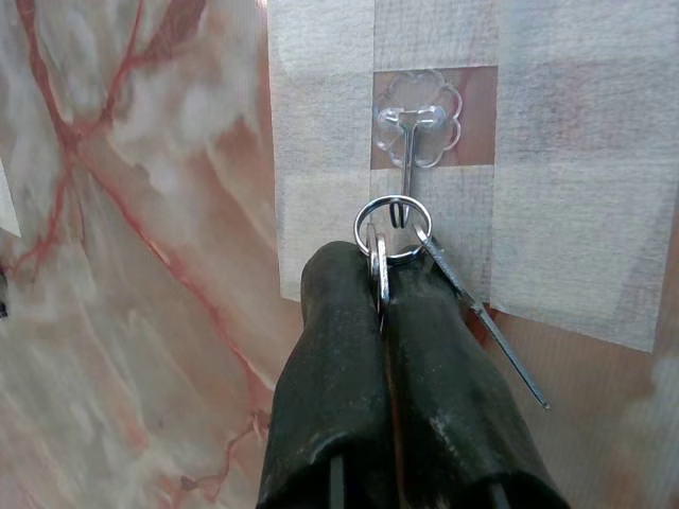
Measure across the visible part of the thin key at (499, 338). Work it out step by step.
Physical span ≈ 5.5 cm
Edge pixels: (415, 224), (549, 406)
Span in pixels = √((549 - 415)² + (406 - 224)²) = 226 px
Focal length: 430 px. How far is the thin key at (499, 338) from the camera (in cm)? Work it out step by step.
Depth = focal length · physical span / span in pixels = 430 · 5.5 / 226 = 10.5 cm
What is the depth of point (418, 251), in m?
0.104
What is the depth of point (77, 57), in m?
0.170
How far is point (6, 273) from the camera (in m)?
0.266
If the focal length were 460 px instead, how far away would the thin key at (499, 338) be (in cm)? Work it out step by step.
Depth = focal length · physical span / span in pixels = 460 · 5.5 / 226 = 11.2 cm
